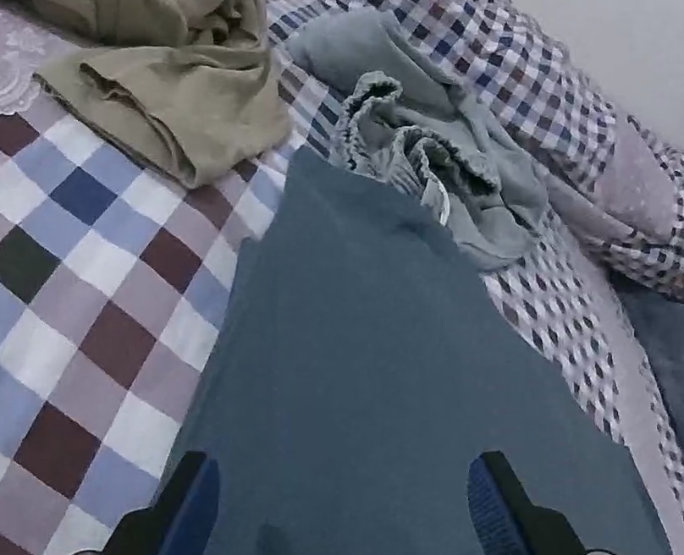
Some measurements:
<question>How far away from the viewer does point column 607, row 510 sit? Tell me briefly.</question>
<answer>Roughly 15.2 inches from the viewpoint.</answer>
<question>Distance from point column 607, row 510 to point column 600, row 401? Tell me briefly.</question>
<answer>About 9.6 inches, straight-line.</answer>
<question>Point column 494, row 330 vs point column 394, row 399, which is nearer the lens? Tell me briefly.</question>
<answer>Point column 394, row 399.</answer>
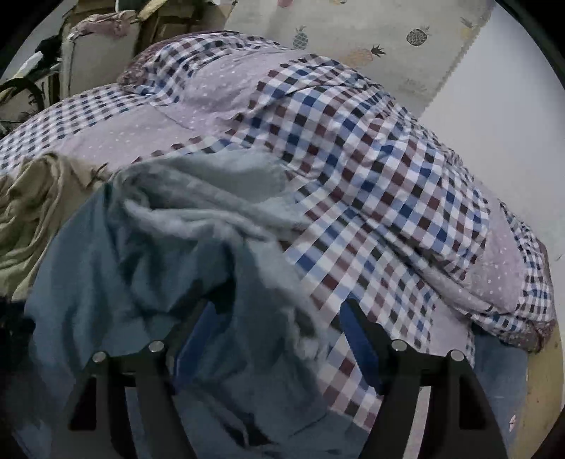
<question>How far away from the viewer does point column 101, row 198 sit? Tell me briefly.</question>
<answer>Roughly 6.3 inches from the viewpoint.</answer>
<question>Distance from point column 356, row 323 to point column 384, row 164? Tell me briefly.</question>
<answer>About 15.0 inches, straight-line.</answer>
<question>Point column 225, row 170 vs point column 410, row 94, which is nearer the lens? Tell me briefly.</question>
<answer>Point column 225, row 170.</answer>
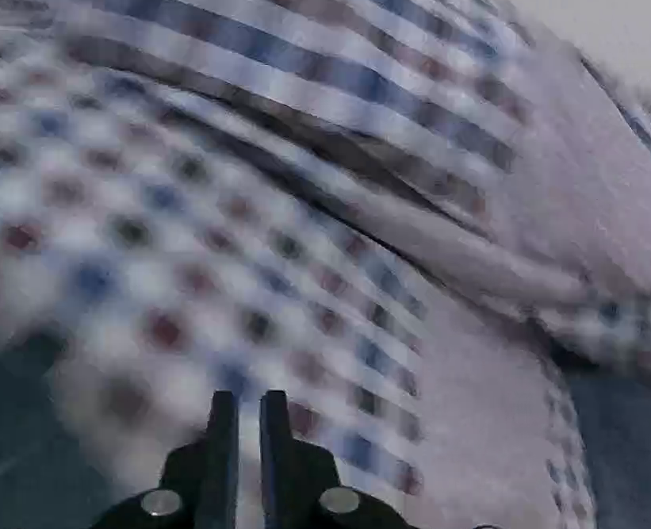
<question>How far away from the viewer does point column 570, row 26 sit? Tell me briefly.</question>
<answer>Roughly 28.4 inches from the viewpoint.</answer>
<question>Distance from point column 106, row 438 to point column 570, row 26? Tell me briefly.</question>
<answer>About 35.8 inches, straight-line.</answer>
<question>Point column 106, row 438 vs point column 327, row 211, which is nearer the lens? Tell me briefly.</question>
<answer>Point column 106, row 438.</answer>
